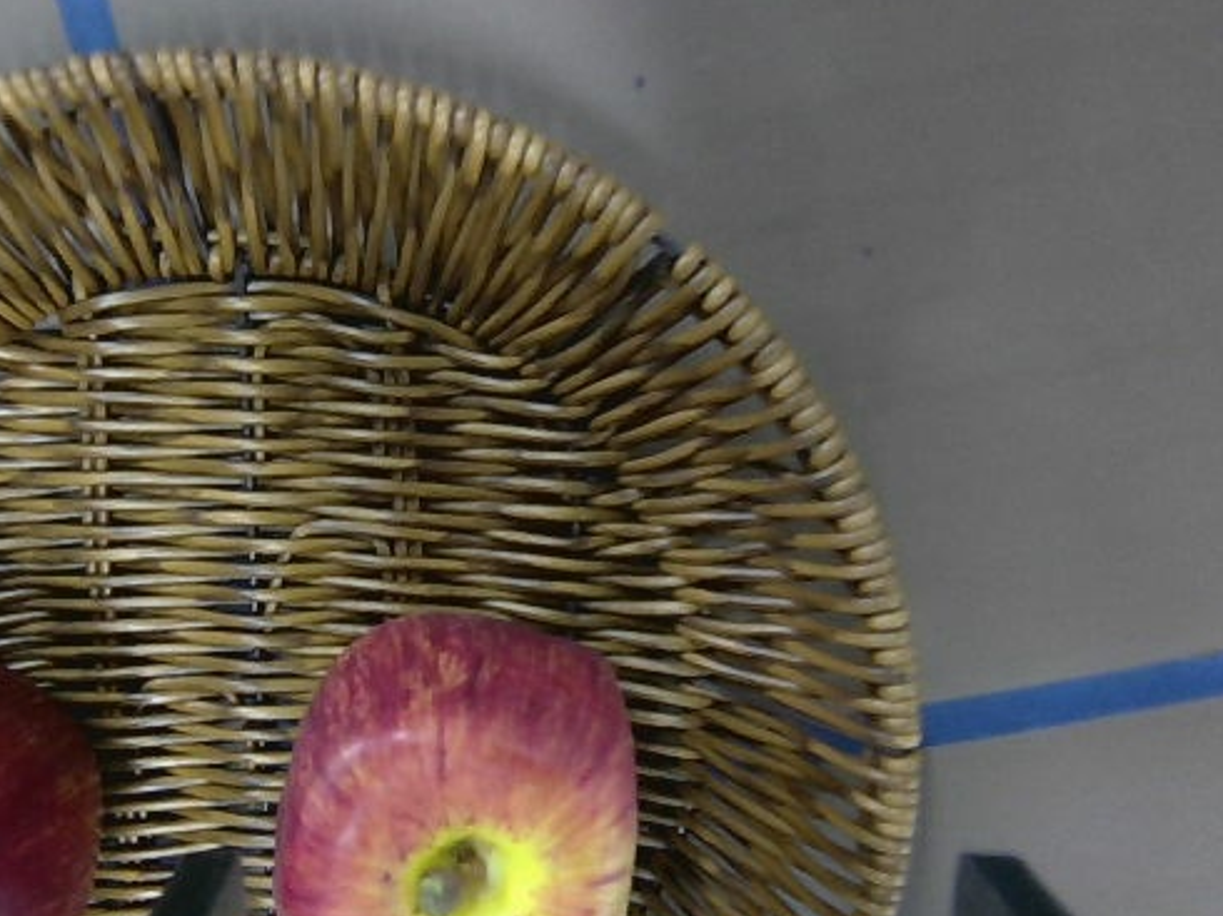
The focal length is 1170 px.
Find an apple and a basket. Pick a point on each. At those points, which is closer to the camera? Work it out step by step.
Apple: at (458, 812), depth ≈ 20.5 cm
Basket: at (136, 375), depth ≈ 24.7 cm
Compare the depths: 20.5 < 24.7
Closer to the camera: apple
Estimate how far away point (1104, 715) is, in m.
0.275
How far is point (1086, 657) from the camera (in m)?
0.272
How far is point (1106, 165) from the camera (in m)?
0.246
